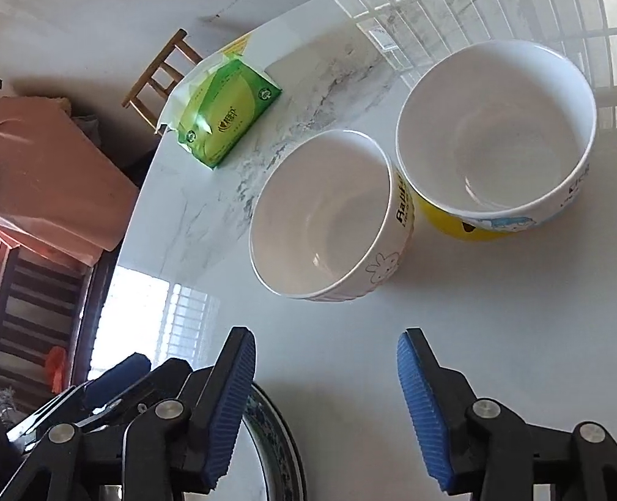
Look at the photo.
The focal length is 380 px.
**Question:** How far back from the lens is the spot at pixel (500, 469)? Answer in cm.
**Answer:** About 5.6 centimetres from the camera.

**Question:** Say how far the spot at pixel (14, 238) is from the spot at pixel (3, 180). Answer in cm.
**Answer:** They're about 42.5 centimetres apart.

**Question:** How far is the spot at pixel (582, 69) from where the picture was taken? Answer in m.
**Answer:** Around 0.189 metres.

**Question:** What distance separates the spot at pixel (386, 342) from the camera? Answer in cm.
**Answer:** About 23.5 centimetres.

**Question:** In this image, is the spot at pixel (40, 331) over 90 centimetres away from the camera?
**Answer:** yep

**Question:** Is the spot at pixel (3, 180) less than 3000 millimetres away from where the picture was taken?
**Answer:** yep

